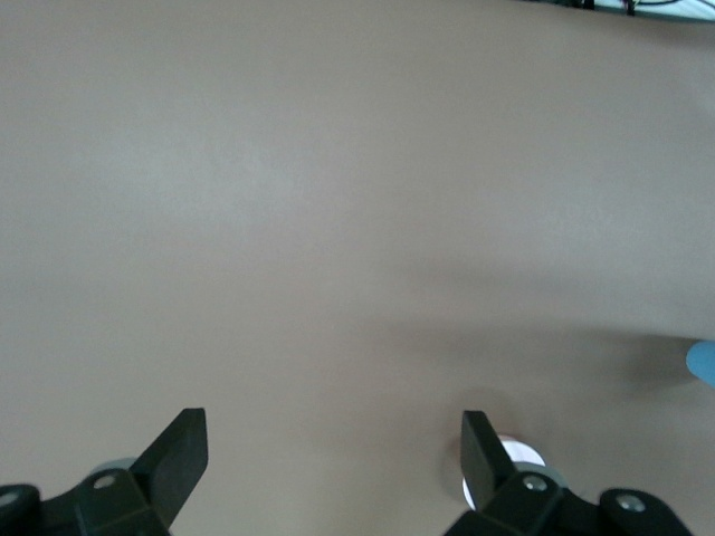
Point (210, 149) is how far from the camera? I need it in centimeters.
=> 59.0 centimeters
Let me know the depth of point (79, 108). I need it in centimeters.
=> 58.2 centimeters
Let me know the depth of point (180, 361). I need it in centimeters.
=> 62.1 centimeters
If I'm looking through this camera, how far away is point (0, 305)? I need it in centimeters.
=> 61.1 centimeters
